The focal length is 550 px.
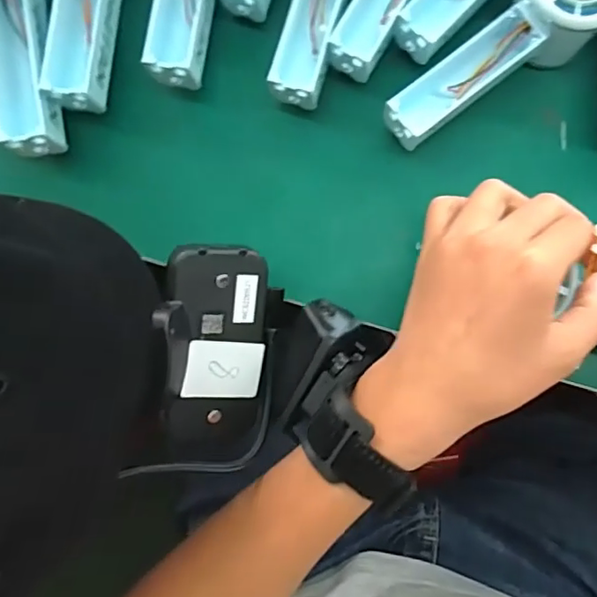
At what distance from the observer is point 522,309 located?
0.749 ft

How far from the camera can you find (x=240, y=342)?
0.985 feet

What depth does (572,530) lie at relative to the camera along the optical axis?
0.398 meters

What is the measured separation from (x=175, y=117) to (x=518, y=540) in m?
0.376

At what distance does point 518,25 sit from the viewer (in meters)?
0.295

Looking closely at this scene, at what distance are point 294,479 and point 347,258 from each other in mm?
134

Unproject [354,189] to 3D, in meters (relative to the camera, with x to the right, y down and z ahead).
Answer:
(0.037, -0.070, 0.337)

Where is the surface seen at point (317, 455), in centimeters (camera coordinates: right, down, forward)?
(1.2, 6.9, 25.8)

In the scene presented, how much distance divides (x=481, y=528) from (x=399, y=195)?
0.832 feet

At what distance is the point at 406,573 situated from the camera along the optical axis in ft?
1.274

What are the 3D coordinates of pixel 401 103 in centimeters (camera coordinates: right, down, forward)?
(5.9, -10.9, 29.4)

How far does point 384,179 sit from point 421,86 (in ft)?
0.199

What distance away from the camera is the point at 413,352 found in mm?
256

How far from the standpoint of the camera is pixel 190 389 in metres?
0.295

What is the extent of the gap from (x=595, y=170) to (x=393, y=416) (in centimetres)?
20.8

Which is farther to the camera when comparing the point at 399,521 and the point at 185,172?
the point at 399,521

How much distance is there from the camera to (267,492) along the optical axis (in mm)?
275

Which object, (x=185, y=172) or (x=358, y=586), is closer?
(x=185, y=172)

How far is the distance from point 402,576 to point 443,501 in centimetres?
6.0

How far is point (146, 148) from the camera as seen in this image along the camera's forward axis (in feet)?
1.127
